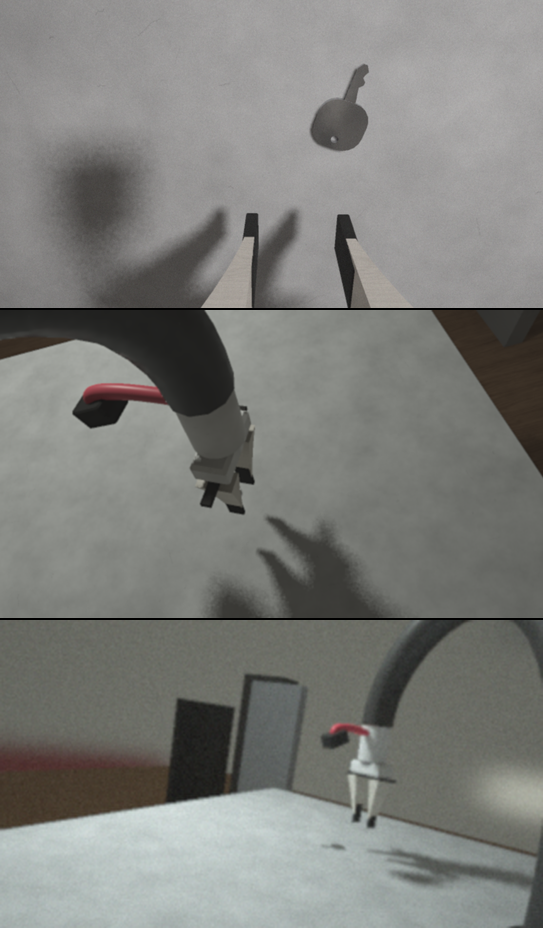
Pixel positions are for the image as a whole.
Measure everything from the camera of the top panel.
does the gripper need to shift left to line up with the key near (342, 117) No
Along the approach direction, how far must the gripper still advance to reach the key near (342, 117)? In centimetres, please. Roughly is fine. 5
